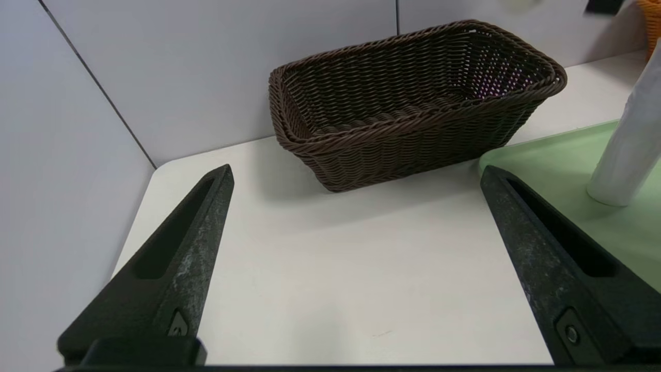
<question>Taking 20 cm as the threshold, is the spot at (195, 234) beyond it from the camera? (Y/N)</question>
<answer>N</answer>
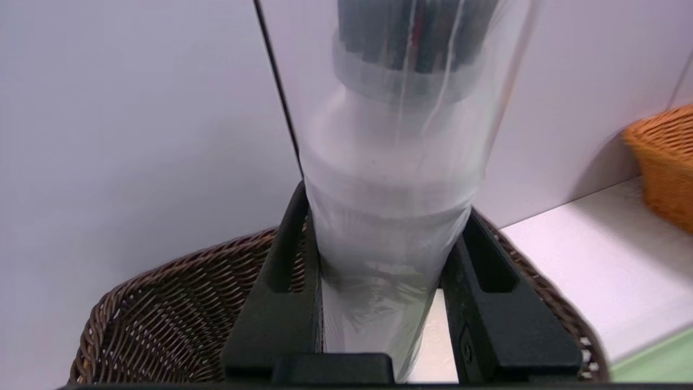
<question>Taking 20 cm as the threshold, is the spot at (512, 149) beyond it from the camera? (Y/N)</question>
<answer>Y</answer>
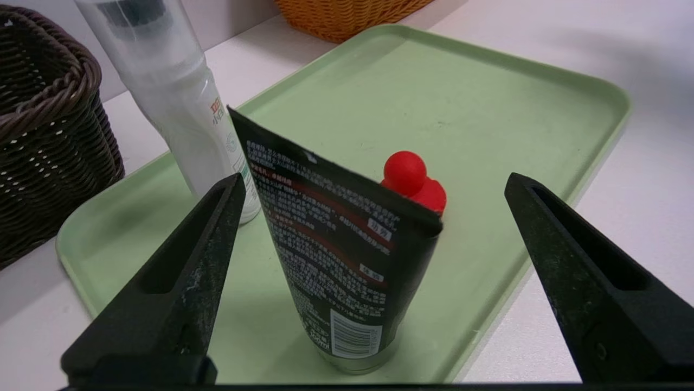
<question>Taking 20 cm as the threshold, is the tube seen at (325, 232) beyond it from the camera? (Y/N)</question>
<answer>N</answer>
